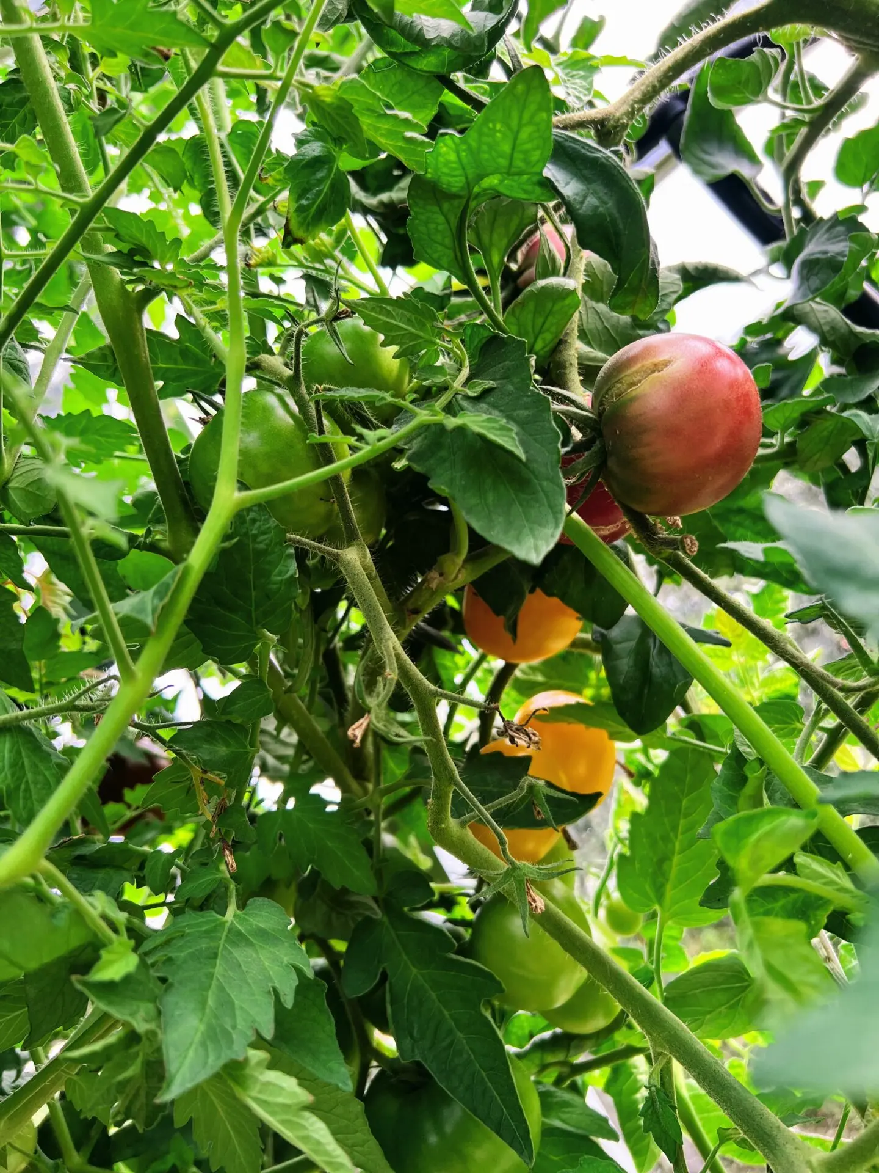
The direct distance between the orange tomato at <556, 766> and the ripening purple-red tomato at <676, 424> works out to 20 cm.
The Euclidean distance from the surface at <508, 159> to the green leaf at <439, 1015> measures 29 cm.
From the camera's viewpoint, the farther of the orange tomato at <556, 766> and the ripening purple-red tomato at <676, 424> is the orange tomato.
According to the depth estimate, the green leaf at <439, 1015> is 41 cm from the camera.
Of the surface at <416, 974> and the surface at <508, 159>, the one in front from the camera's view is the surface at <508, 159>.
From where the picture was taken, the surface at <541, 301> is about 38 cm away.
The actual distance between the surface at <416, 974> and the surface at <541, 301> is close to 25 cm.
